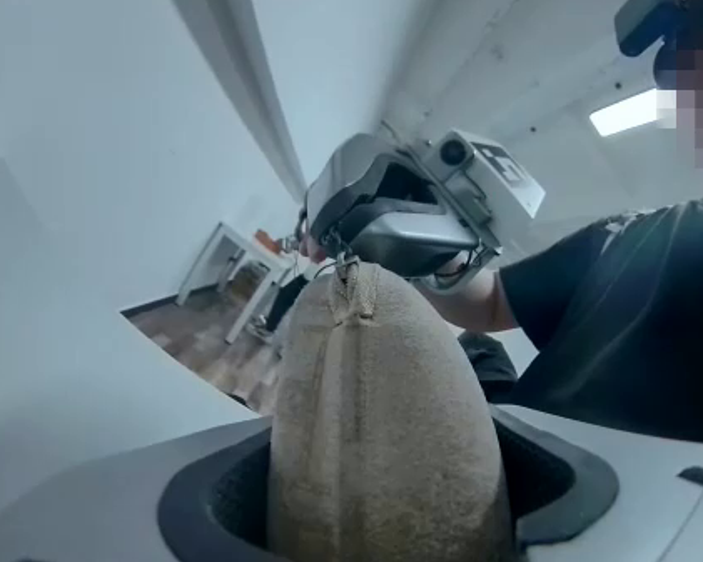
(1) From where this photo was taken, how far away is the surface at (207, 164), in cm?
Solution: approximately 120.1 cm
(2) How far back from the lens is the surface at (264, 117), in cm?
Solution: approximately 130.8 cm
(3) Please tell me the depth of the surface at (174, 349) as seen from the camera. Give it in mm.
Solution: approximately 1451 mm
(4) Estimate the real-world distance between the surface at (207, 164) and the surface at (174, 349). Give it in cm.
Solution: approximately 112.5 cm
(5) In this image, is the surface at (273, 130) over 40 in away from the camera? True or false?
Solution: true
